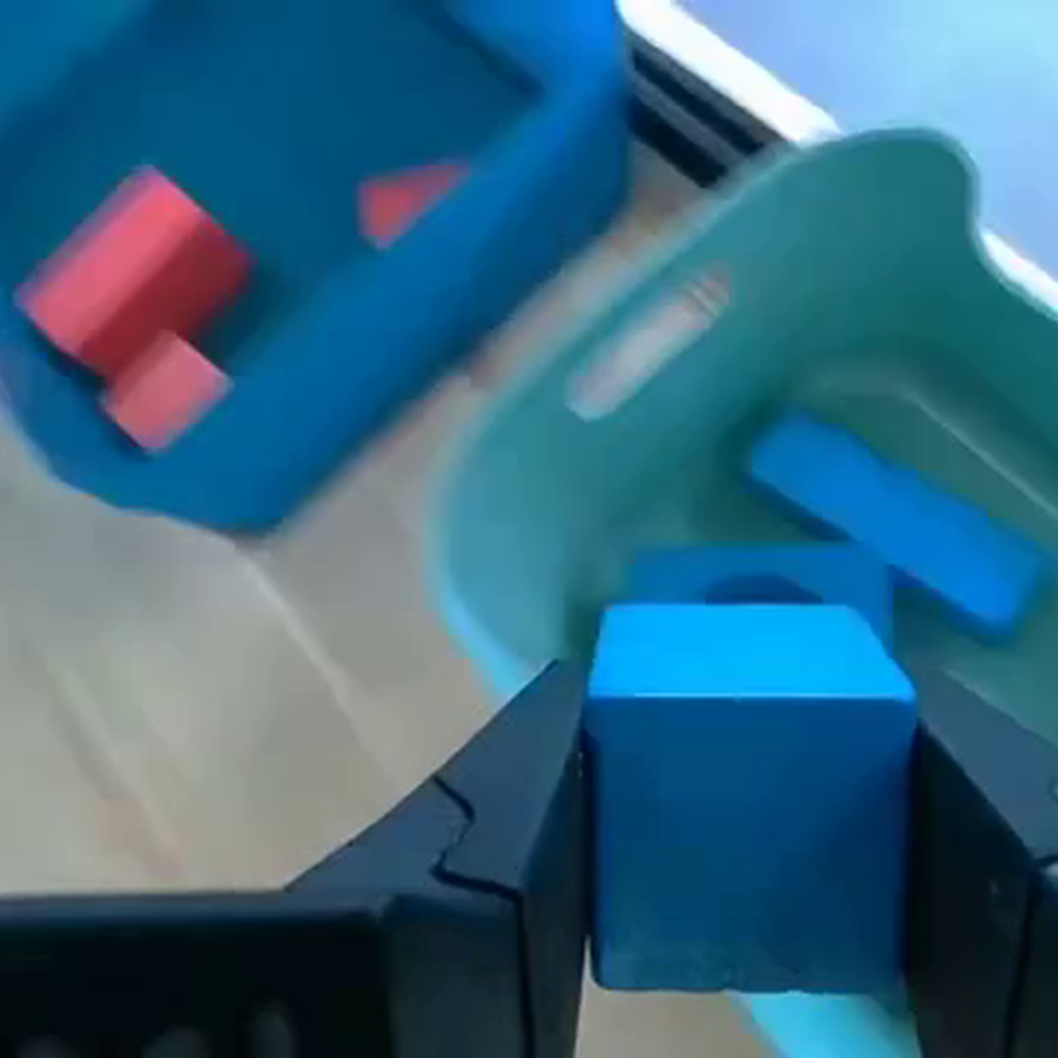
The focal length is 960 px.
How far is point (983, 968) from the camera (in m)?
0.064
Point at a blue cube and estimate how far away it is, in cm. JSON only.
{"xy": [750, 777], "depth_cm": 8.4}
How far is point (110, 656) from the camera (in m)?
0.285
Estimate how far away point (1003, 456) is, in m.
0.250
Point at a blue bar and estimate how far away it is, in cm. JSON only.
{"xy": [891, 524], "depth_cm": 23.5}
